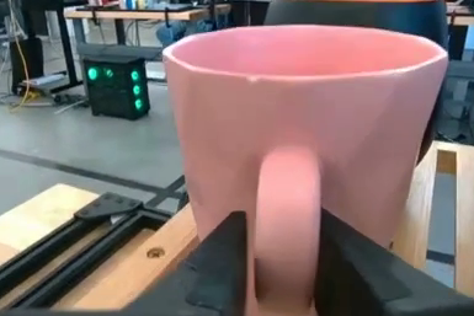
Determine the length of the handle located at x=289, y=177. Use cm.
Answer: Around 3.9 cm, longest side.
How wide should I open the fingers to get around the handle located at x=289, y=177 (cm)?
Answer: About 1.4 cm, judging by the image.
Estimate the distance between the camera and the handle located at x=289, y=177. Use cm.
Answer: Somewhere near 8.8 cm.
